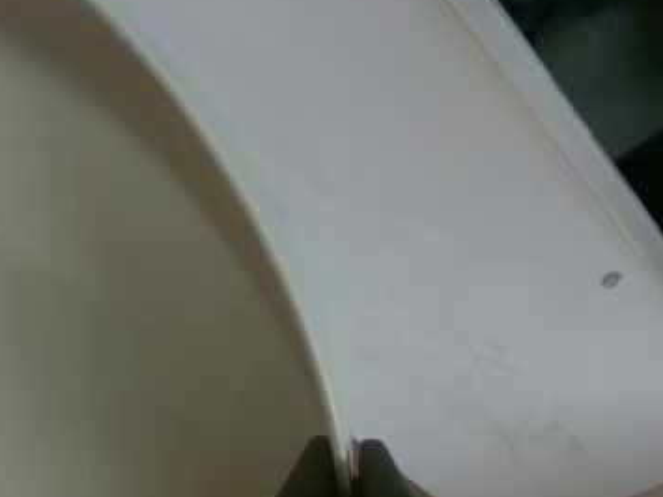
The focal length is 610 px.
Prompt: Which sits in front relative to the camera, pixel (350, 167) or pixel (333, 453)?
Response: pixel (333, 453)

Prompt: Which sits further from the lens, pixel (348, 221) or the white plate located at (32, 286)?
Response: pixel (348, 221)

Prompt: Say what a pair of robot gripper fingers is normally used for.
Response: Grasping and picking up objects

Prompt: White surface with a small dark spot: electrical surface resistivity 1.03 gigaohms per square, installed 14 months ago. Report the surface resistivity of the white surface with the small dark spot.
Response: Its surface resistivity is 1.03 gigaohms per square.

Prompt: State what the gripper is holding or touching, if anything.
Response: The gripper is holding the rim of a large, pale, round object that looks like a plate or shallow dish.

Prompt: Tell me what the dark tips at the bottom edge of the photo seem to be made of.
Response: They seem to be made of black rubber or plastic.

